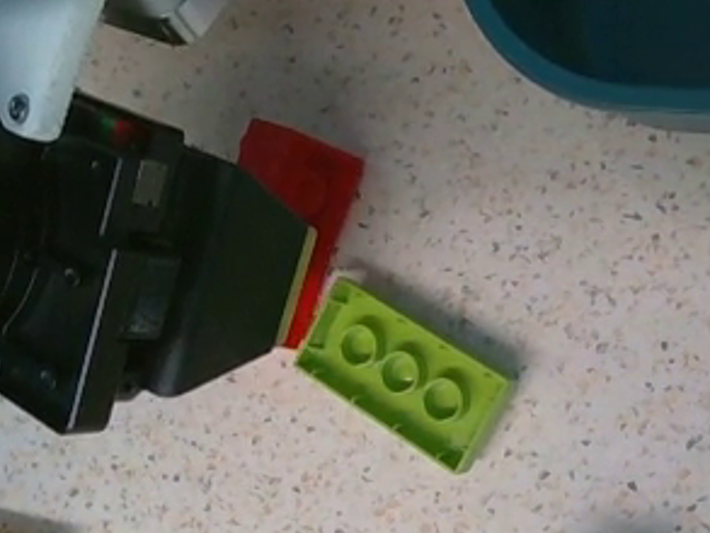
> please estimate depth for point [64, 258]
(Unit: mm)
about 209 mm
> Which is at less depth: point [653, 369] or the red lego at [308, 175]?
point [653, 369]
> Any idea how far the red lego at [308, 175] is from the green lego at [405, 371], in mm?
about 66 mm
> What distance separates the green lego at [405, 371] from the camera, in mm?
about 283 mm
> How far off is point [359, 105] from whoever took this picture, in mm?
about 312 mm
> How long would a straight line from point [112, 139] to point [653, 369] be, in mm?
about 150 mm
